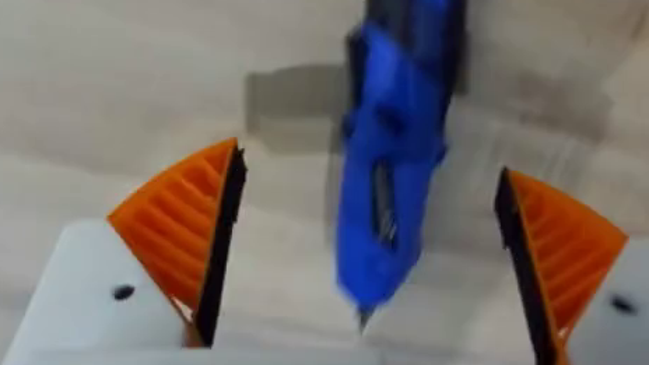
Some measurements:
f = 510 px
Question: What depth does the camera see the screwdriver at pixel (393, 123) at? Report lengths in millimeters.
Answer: 242 millimeters

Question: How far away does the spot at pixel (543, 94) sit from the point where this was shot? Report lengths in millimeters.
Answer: 270 millimeters

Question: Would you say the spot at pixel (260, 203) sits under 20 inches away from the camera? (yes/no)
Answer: Yes

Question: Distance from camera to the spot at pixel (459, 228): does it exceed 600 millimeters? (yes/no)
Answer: No

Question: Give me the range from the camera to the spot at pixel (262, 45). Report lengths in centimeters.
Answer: 27.0 centimeters

